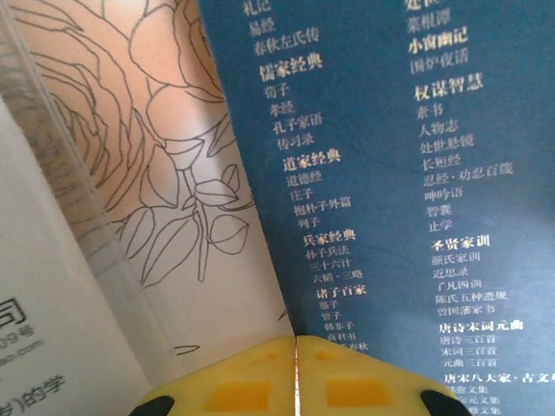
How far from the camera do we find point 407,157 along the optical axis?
6.9 cm

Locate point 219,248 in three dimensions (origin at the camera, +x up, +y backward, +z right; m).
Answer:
(-0.009, -0.083, -0.013)

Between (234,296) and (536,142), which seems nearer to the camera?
(536,142)

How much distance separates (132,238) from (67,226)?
1.3 centimetres

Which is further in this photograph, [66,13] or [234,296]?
[234,296]

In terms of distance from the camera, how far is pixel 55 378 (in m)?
0.065

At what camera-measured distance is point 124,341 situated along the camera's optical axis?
72 mm

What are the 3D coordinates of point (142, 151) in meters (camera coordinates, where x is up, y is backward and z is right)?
(0.011, -0.072, -0.026)

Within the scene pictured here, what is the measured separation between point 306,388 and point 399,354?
3.2 centimetres

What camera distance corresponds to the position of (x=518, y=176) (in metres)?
0.066

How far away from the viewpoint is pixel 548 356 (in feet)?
0.255

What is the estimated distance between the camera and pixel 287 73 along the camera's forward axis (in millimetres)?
69

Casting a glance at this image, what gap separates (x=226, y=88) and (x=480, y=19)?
45mm

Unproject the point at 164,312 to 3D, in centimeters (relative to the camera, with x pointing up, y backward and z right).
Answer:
(-2.2, -8.0, -2.4)

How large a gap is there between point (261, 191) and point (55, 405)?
5.4cm

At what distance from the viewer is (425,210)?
2.84 inches

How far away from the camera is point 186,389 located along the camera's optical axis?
6.6cm

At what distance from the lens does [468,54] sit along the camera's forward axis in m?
0.060

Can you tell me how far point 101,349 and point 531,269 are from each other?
0.083 metres

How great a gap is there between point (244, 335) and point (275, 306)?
1.0 cm
